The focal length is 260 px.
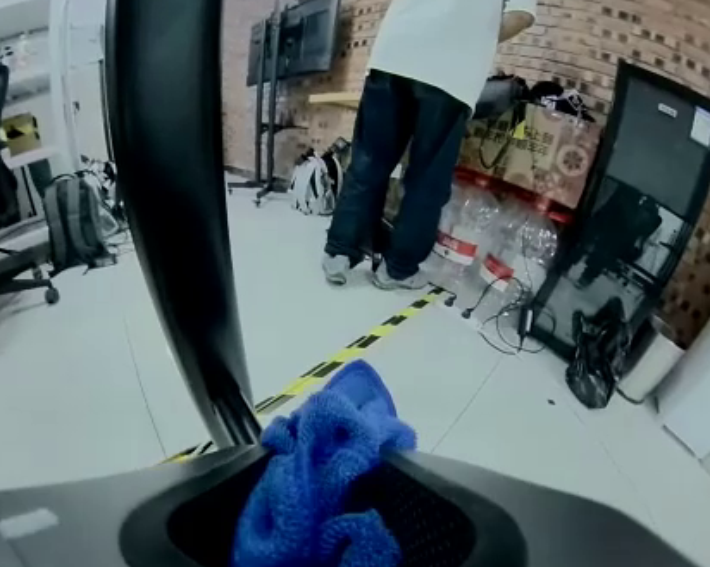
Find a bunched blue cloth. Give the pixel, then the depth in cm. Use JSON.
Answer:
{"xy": [326, 442], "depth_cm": 9.0}

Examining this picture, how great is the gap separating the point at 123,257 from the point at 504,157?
1.648 metres

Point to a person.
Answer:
[443,7]

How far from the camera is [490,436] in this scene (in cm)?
52.5

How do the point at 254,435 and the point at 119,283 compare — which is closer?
the point at 254,435

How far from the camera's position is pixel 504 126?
2.662 ft

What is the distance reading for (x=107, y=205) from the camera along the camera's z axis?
3.728 feet

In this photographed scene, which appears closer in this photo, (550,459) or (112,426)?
(112,426)

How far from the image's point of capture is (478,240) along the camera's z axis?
97.3 cm

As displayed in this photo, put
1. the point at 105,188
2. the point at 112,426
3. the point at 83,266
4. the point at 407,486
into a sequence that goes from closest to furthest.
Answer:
the point at 407,486 → the point at 112,426 → the point at 83,266 → the point at 105,188

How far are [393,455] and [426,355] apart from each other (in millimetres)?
692

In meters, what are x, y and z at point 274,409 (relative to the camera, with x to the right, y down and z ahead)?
(-0.172, 0.272, 0.506)

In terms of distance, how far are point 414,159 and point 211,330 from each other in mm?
811

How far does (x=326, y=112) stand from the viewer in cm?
181.3

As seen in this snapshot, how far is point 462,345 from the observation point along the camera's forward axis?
0.804 meters

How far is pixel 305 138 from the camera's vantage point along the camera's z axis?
6.634 ft

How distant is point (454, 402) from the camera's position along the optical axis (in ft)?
1.975

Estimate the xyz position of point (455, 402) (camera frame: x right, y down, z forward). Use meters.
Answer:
(0.261, 0.292, 0.603)

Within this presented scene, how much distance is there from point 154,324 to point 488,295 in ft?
3.714
